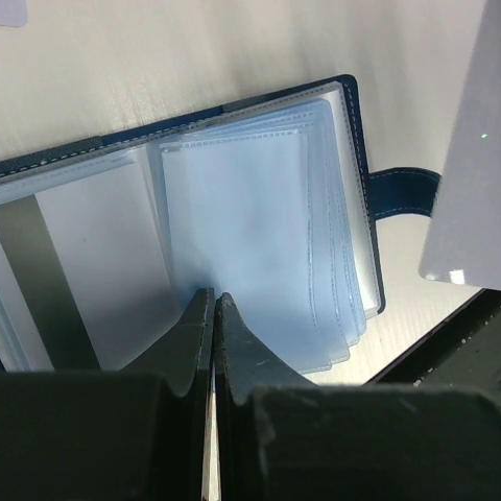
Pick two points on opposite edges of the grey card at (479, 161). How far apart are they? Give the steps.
Real size ≈ 7.0 cm
Edge pixels: (479, 30), (479, 285)
Apparent size = 285 − 30 = 255 px
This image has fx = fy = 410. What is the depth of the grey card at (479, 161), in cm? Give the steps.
Distance = focal length × real size ÷ apparent size = 410 × 7.0 ÷ 255 = 11.3 cm
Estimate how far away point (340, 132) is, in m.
0.16
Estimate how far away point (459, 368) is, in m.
0.24
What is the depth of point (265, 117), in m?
0.14
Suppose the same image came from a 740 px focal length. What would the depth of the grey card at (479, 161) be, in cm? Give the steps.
Distance = focal length × real size ÷ apparent size = 740 × 7.0 ÷ 255 = 20.3 cm
